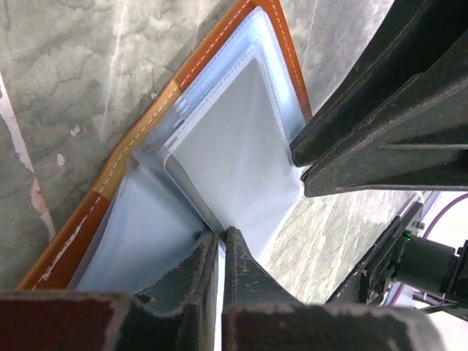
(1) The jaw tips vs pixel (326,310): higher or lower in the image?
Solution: higher
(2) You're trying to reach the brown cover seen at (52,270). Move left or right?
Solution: left
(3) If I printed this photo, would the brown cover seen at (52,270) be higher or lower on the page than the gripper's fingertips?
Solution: lower
